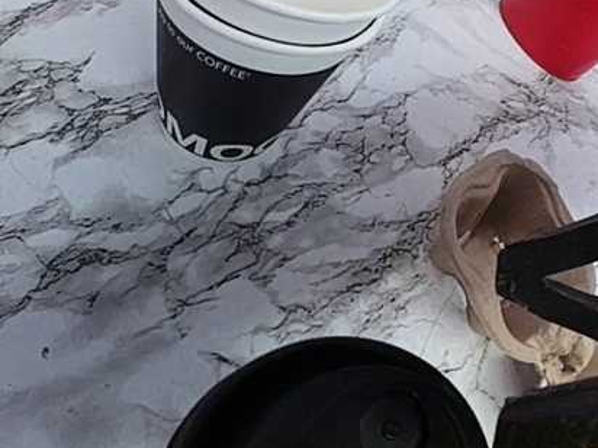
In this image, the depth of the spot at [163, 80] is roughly 19.9 cm.
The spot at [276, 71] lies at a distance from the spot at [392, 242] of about 13.4 cm.
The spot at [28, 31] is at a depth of 23.9 cm.
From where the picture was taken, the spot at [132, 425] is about 18.8 cm away.
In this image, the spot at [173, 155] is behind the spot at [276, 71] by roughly 8.0 cm.
